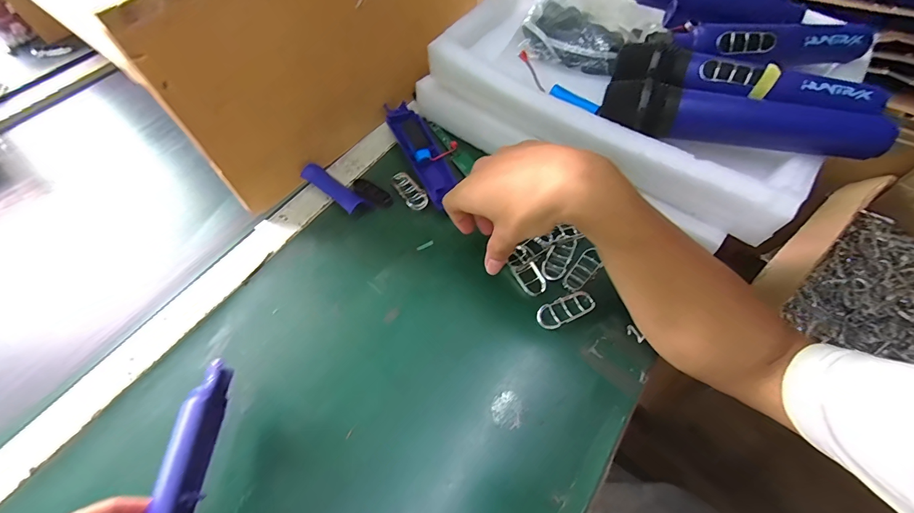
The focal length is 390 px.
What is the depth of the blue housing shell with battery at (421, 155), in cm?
44.1
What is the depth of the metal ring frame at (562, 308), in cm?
34.3
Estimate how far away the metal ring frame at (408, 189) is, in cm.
41.7
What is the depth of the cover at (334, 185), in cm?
41.8
